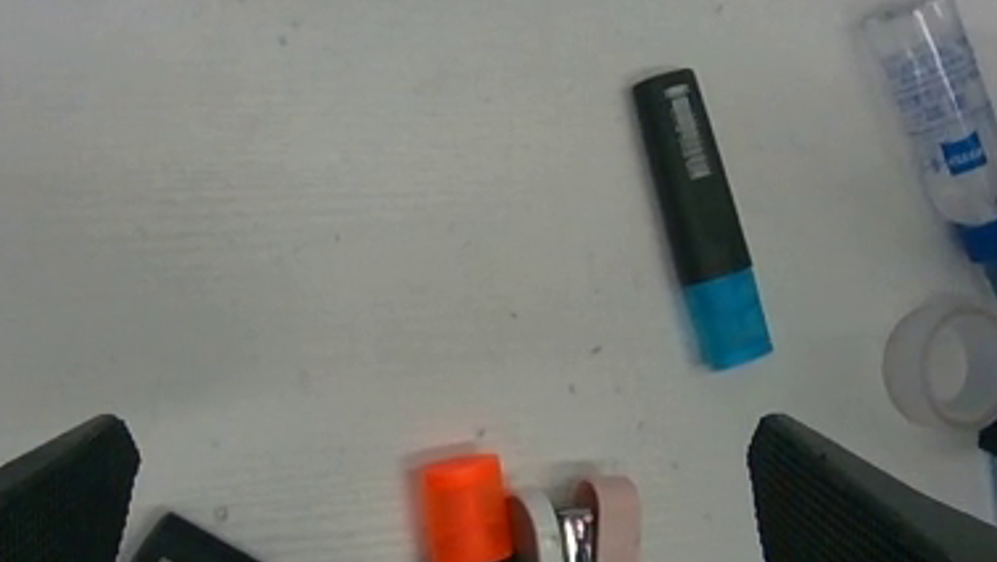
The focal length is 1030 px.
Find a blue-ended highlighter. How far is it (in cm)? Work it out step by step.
Location: (694, 196)
Endpoints: (659, 77), (741, 361)
Apparent size = sqrt((741 - 659)**2 + (361 - 77)**2) = 296 px
True size ~ 10.3 cm
Depth = focal length * true size / apparent size = 1030 * 10.3 / 296 = 35.8 cm
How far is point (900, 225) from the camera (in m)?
0.409
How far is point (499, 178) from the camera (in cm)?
34.2
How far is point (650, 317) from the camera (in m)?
0.364
